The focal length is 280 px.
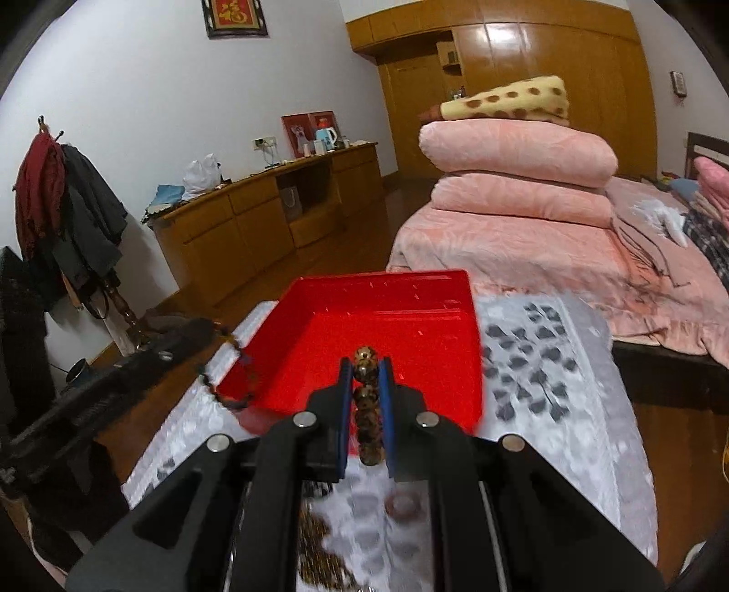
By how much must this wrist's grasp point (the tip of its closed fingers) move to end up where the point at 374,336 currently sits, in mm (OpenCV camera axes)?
(10, 16, 249)

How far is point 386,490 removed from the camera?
201 mm

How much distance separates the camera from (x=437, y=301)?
1.252 ft

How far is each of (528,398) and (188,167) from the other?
1822 millimetres

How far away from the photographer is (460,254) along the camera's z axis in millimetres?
705

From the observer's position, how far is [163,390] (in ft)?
3.51

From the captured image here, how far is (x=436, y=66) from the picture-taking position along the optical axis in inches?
102.18

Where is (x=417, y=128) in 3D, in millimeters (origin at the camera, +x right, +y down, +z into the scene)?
(706, -2340, 3295)

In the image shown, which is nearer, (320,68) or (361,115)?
(320,68)

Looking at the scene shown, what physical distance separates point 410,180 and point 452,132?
3.10 meters

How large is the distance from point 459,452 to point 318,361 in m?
0.32

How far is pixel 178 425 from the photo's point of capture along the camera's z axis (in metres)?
0.28

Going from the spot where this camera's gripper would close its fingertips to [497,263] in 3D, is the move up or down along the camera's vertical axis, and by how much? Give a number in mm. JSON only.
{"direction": "up", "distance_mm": 126}

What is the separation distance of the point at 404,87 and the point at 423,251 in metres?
3.59

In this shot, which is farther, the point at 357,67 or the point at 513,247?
the point at 357,67

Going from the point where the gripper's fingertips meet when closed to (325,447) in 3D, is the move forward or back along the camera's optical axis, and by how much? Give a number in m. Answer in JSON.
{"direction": "back", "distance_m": 0.060}

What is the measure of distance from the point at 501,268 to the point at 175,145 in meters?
2.07

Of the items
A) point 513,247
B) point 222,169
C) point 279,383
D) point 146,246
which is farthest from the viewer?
point 222,169

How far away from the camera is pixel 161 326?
1.31m

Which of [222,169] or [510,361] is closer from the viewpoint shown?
[510,361]

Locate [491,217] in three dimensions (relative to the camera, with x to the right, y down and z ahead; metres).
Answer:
(0.398, -0.256, 0.798)

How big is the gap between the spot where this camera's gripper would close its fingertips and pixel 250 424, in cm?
19.3

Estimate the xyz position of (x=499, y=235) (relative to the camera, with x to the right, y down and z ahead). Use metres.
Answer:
(0.373, -0.177, 0.707)

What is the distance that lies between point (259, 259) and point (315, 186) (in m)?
0.92

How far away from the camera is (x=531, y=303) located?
14.22 inches

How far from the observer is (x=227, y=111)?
5.372 feet

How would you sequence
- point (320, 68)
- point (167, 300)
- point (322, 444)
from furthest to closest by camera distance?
point (320, 68)
point (167, 300)
point (322, 444)
